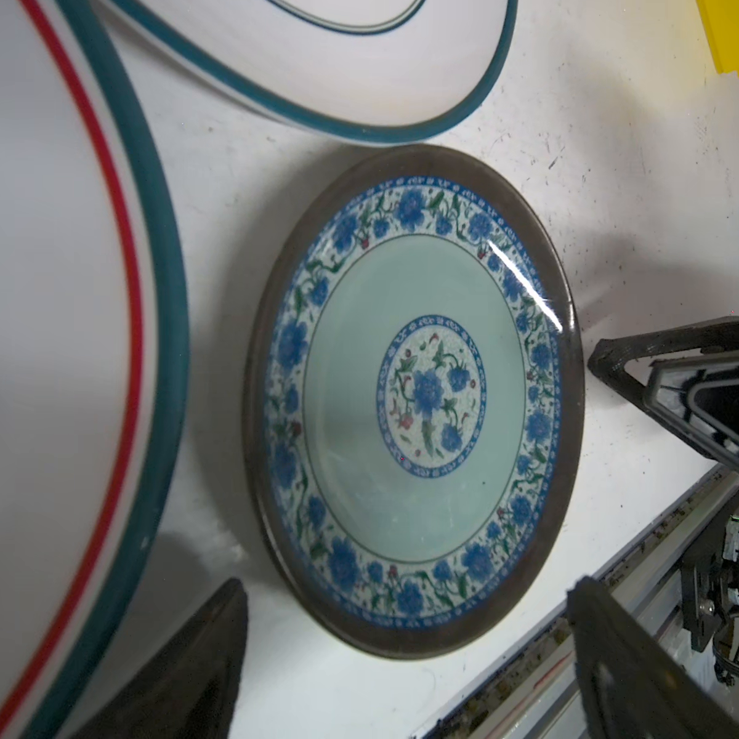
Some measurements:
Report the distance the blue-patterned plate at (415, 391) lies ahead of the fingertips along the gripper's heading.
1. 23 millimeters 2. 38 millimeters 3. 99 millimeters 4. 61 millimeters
4

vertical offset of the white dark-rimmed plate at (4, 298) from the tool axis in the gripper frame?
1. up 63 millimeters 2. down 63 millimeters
1

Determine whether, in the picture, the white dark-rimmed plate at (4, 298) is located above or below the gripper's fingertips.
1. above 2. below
1

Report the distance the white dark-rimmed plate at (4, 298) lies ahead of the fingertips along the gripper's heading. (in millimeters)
12 millimeters

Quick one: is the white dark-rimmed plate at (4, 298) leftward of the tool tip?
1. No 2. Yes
2

